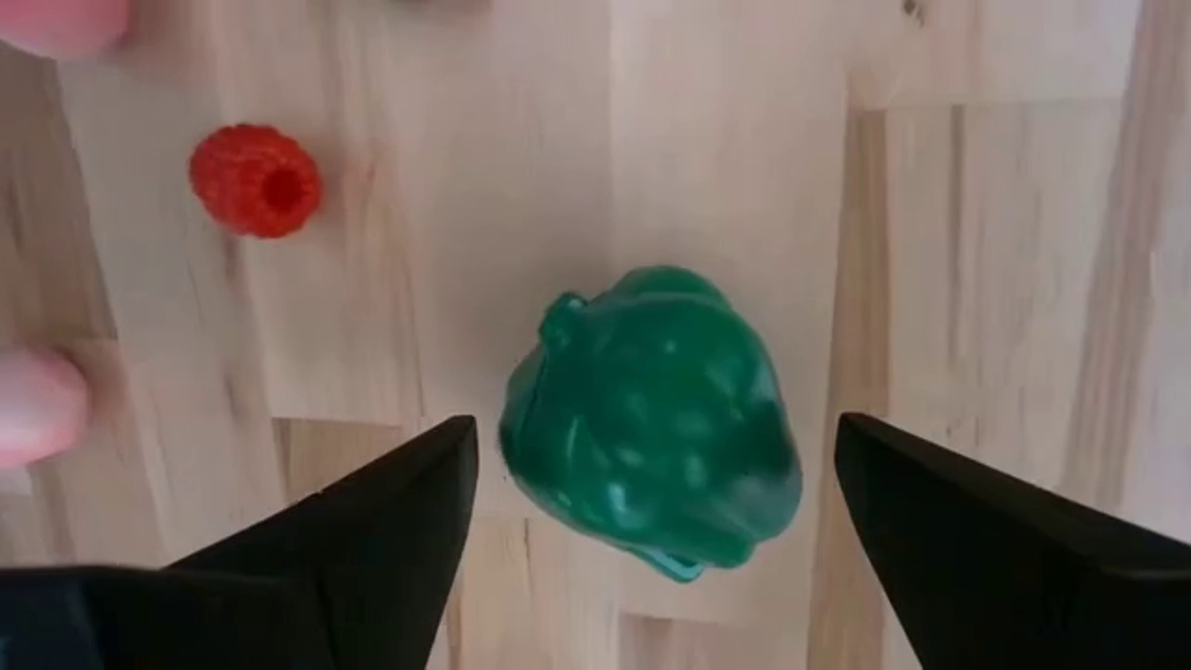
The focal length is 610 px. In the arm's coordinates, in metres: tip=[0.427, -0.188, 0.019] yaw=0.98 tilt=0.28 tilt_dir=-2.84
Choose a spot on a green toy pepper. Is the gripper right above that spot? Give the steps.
Green toy pepper: at (652, 438)
Going straight down, the gripper lands at: (665, 438)
Error right in the image ~ 0.001 m
Error up in the image ~ 0.008 m
Image right, in the arm's axes = (cos(yaw), sin(yaw)) = (cos(0.98), sin(0.98)) = (0.557, 0.830)
Image up, in the arm's axes = (-sin(yaw), cos(yaw)) = (-0.830, 0.557)
Move = error right * image right + error up * image up = 0.001 * (0.557, 0.830) + 0.008 * (-0.830, 0.557) = (-0.006, 0.005) m
Target = tip + move = (0.427, -0.188) + (-0.006, 0.005) = (0.421, -0.183) m
Distance to move = sqrt((-0.006)**2 + 0.005**2) = 0.008 m
Lined up (within 0.02 m)? 0.008 < 0.02, so yes
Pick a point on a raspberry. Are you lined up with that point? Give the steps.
Raspberry: at (257, 181)
Going straight down, the gripper lands at: (665, 438)
Error right in the image ~ -0.080 m
Error up in the image ~ 0.046 m
Image right, in the arm's axes = (cos(yaw), sin(yaw)) = (cos(0.98), sin(0.98)) = (0.557, 0.830)
Image up, in the arm's axes = (-sin(yaw), cos(yaw)) = (-0.830, 0.557)
Move = error right * image right + error up * image up = -0.080 * (0.557, 0.830) + 0.046 * (-0.830, 0.557) = (-0.083, -0.041) m
Target = tip + move = (0.427, -0.188) + (-0.083, -0.041) = (0.344, -0.229) m
Distance to move = sqrt((-0.083)**2 + (-0.041)**2) = 0.093 m
Lined up (within 0.02 m)? 0.093 >= 0.02, so no
